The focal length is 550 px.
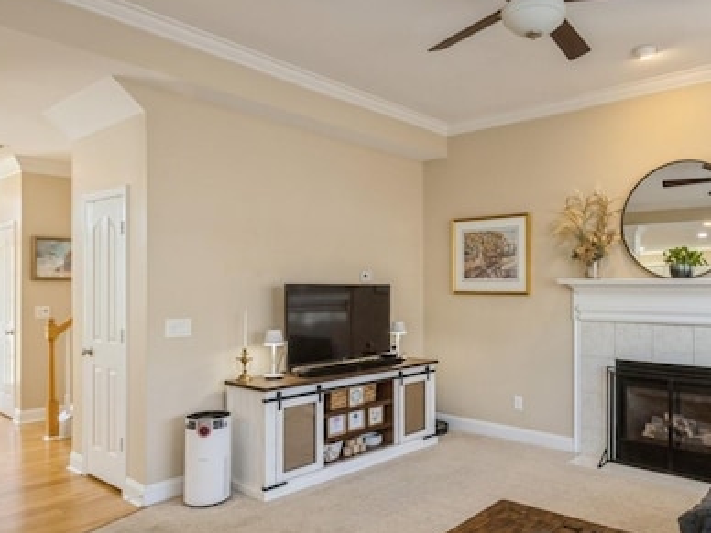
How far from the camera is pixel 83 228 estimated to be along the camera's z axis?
469 cm

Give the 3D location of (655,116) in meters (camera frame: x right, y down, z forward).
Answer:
(2.42, -1.22, 4.16)

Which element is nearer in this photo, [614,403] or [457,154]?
[614,403]

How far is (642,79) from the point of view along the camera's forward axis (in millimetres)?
4114

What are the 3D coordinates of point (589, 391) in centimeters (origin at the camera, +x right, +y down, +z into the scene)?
(201, 107, 444)

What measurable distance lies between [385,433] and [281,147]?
101 inches

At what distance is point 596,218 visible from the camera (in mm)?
4472

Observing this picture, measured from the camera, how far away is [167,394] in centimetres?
404

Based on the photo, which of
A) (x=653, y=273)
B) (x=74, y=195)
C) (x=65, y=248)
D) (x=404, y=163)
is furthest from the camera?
(x=65, y=248)

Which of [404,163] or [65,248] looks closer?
[404,163]

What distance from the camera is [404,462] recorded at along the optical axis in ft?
14.9

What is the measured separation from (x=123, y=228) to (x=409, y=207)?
2.72 m

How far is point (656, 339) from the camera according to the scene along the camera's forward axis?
13.3ft

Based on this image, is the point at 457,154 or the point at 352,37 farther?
the point at 457,154

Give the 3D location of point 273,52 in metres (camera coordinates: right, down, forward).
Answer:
(-0.53, -1.49, 4.05)

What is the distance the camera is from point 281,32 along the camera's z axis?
372 cm

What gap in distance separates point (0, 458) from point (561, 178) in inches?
211

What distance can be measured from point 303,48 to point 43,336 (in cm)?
466

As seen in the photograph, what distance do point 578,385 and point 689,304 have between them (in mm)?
1169

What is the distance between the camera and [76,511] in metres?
3.89

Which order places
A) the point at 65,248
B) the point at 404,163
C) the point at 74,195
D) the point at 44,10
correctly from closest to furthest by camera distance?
the point at 44,10, the point at 74,195, the point at 404,163, the point at 65,248

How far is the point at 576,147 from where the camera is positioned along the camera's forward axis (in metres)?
4.65

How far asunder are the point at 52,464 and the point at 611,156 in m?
5.29
